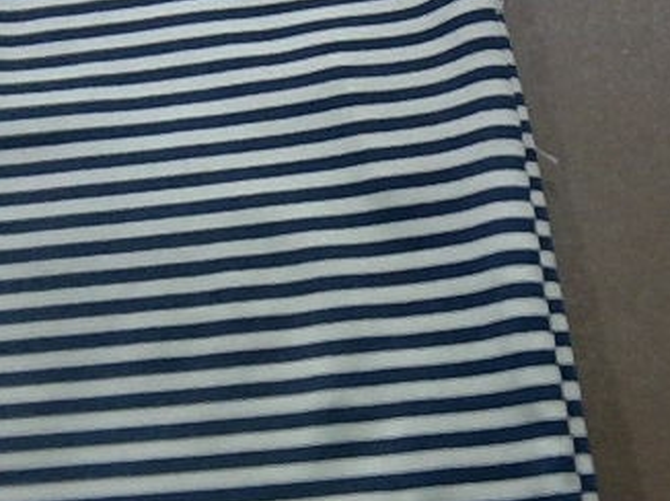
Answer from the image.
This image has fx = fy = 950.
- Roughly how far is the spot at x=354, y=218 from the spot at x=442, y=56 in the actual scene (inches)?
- 1.5 in
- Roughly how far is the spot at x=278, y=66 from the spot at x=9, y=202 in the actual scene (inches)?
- 2.5 in
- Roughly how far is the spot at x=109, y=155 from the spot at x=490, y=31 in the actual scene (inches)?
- 3.3 in
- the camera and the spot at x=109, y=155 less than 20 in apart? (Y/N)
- Y
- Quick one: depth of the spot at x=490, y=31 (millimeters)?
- 191 mm
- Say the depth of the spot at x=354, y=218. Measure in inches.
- 7.5 in
